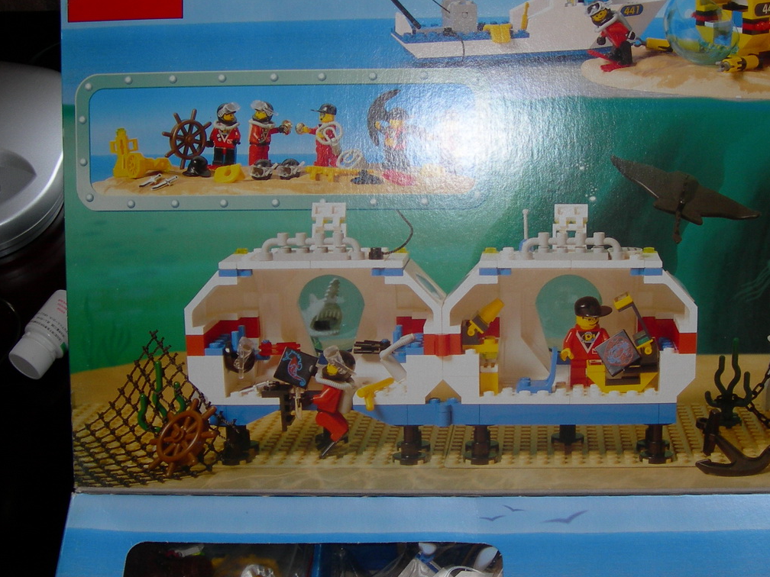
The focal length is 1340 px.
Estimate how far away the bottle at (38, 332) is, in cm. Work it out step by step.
Edges: (66, 293), (10, 361)
True span ≈ 5.1 cm
Span in the image = √((66 - 10)² + (361 - 293)²) = 88 px
Depth = focal length · true span / span in the image = 1340 · 5.1 / 88 = 77.7 cm
